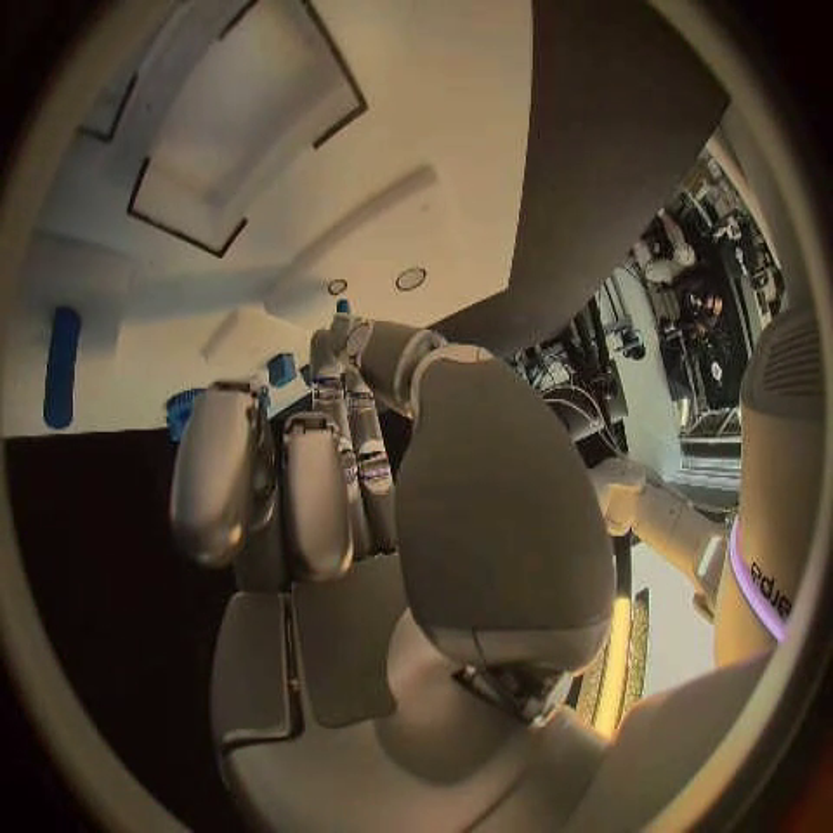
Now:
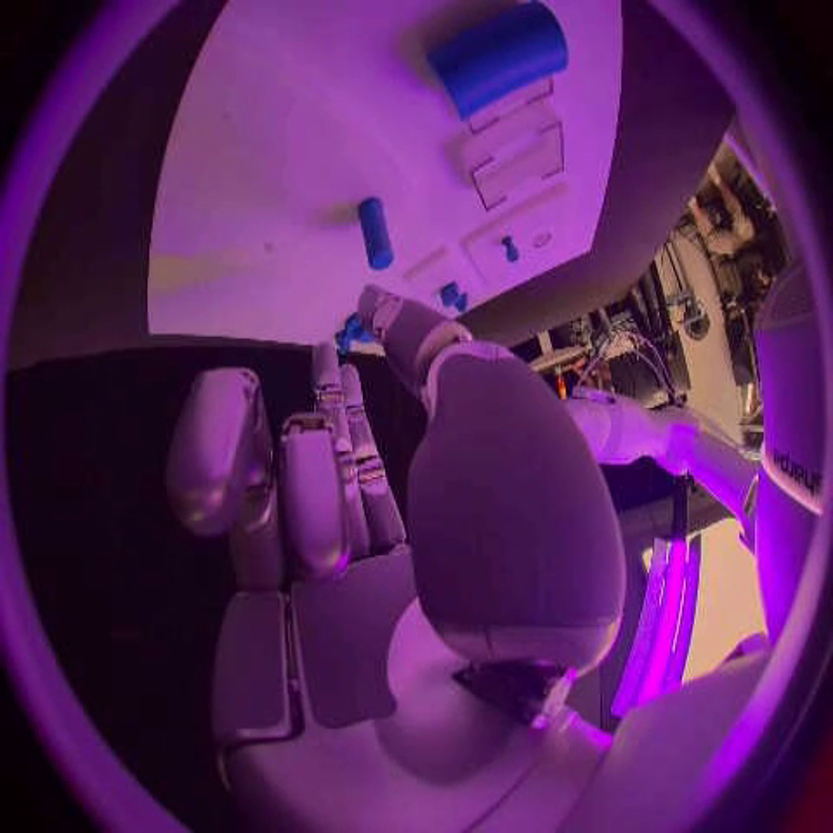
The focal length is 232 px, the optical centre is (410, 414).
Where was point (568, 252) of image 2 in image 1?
[471, 290]
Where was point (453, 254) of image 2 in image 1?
[256, 318]
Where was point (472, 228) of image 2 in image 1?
[260, 278]
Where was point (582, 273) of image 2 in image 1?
[501, 314]
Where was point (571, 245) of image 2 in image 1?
[475, 280]
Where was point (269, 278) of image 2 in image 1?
out of view
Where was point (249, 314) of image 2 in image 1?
out of view
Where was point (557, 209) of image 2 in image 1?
[427, 220]
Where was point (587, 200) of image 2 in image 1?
[488, 203]
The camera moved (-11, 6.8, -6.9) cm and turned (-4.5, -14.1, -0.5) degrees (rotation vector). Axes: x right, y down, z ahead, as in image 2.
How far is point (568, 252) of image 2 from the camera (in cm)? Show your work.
In image 1: (471, 290)
Lens distortion: too large to triangulate
Estimated depth ≈ 24.5 cm
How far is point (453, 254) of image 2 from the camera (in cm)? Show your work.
In image 1: (256, 318)
Lens distortion: too large to triangulate
Estimated depth ≈ 20.9 cm
